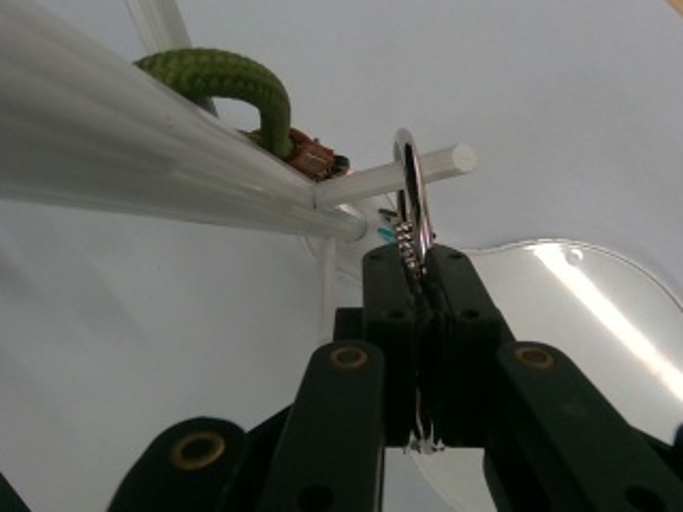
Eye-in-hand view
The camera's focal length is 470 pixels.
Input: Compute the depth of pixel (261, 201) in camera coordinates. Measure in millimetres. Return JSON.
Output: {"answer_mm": 99}
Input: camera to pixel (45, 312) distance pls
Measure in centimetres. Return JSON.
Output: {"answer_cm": 31.8}
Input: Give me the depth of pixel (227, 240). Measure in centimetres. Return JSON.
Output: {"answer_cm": 29.2}
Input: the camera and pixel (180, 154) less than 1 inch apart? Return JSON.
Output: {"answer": false}
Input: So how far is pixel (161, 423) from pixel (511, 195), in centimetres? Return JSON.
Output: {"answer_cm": 25.9}
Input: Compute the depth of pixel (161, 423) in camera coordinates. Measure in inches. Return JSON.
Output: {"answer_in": 12.0}
